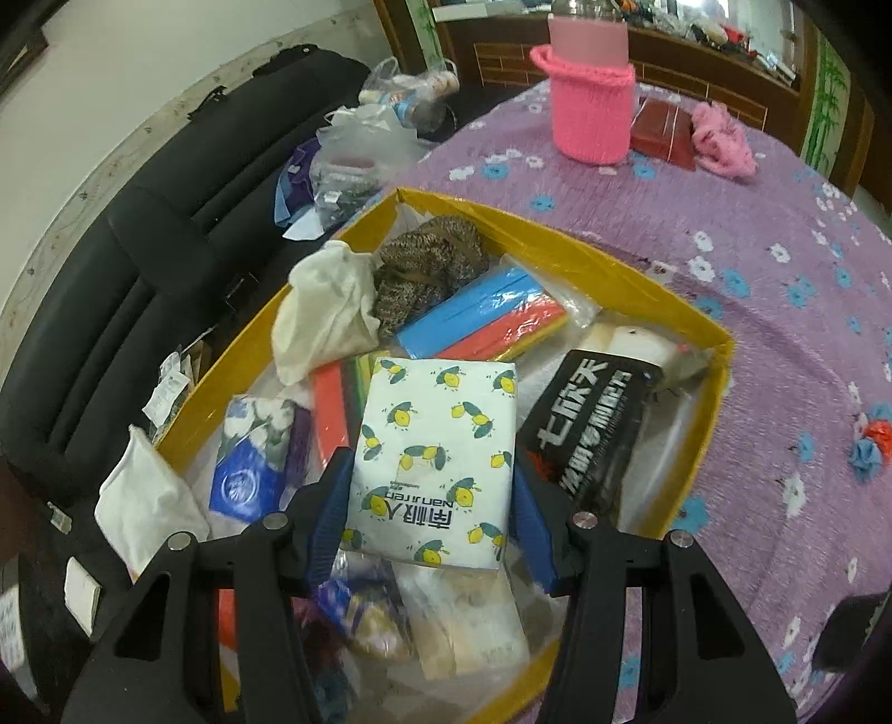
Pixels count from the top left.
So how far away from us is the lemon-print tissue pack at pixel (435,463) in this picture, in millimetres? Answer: 105 millimetres.
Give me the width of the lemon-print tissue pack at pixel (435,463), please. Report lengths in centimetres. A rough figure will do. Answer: 5 centimetres.
